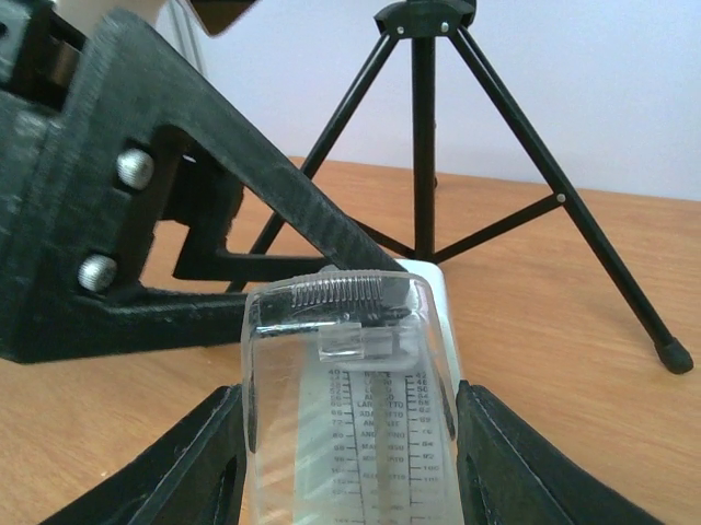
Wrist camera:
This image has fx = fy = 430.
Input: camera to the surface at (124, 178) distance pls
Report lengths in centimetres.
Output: 8.1 centimetres
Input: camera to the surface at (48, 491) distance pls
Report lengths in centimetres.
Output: 28.7 centimetres
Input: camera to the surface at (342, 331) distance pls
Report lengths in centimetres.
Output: 9.2 centimetres
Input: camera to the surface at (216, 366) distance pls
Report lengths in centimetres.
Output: 37.1 centimetres
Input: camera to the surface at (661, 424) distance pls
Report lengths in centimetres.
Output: 28.7 centimetres
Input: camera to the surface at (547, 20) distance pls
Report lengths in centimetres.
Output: 50.4 centimetres
